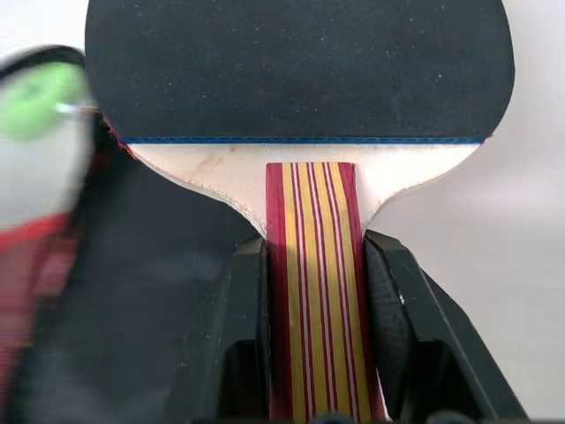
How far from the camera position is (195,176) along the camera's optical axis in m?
0.11

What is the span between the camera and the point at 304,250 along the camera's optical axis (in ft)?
0.27

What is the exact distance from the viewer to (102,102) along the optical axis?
107mm

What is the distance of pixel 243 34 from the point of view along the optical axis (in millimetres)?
113

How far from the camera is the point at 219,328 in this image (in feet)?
0.21

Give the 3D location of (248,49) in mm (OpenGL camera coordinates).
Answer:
(-10, 53, -112)

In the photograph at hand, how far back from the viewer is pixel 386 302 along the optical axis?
0.234 feet

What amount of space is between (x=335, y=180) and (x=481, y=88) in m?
0.06

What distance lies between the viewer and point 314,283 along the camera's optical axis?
8.0 centimetres

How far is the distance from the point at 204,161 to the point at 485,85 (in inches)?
3.74

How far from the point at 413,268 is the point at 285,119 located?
6.0 centimetres

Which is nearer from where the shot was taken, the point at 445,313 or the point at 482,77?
the point at 445,313

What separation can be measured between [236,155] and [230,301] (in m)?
0.05

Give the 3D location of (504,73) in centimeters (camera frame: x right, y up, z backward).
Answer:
(7.6, 4.6, -11.5)

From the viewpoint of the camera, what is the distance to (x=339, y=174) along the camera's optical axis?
0.322ft

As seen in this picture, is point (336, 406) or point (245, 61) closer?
point (336, 406)
